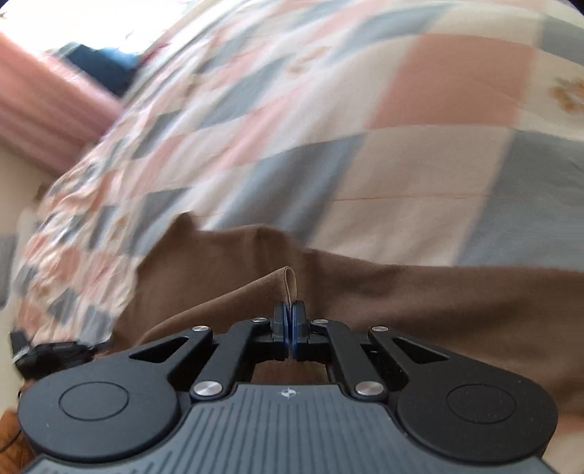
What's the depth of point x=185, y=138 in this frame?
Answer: I'd estimate 18.7 in.
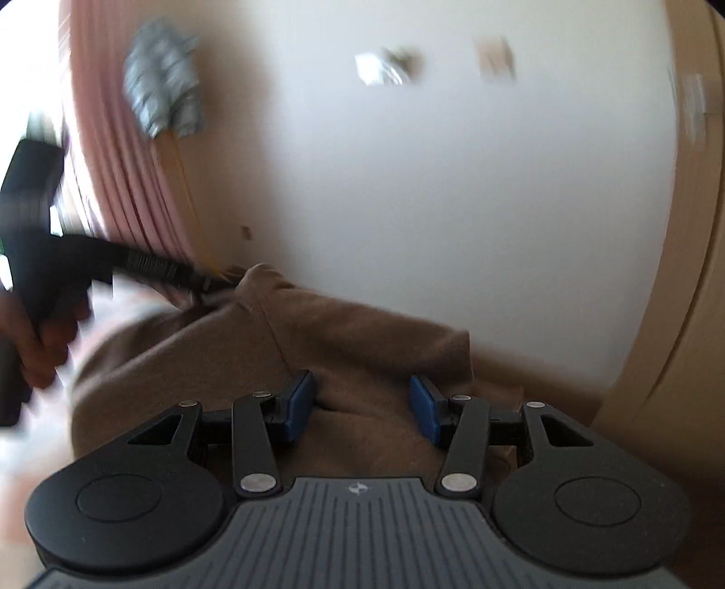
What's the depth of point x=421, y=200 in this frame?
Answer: I'd estimate 40.5 in.
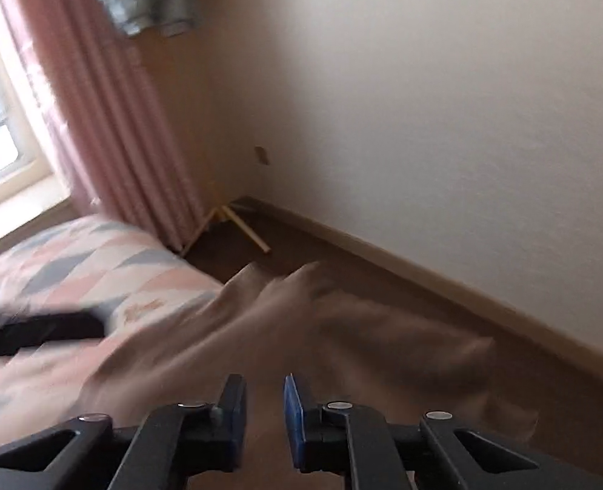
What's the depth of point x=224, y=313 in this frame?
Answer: I'd estimate 12.9 in.
